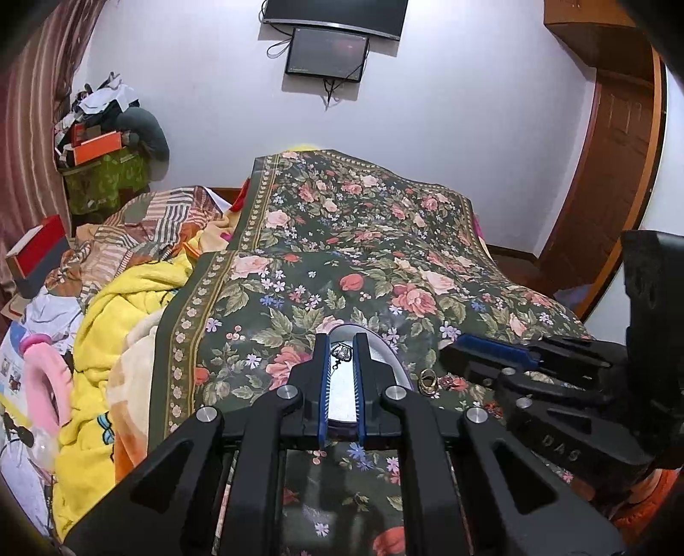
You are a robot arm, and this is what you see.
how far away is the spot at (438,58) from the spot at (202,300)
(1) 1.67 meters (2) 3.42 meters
1
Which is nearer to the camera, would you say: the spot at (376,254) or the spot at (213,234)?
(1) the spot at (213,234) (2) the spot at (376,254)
2
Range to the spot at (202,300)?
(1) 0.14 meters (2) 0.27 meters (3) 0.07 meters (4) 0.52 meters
2
